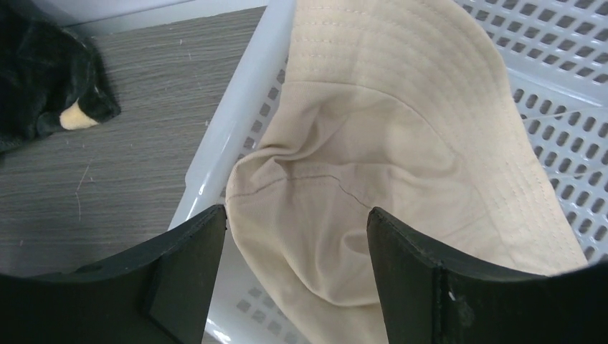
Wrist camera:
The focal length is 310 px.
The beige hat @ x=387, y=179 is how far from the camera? around 192 mm
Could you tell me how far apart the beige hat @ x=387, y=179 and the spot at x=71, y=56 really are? around 313 mm
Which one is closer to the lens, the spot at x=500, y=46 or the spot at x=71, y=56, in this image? the spot at x=500, y=46
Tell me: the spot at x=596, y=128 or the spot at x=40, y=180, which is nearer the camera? the spot at x=596, y=128
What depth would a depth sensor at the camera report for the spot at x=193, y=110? around 283 mm
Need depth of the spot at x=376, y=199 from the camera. around 192 mm
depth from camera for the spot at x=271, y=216 around 166 mm
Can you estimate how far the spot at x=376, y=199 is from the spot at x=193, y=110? around 187 mm
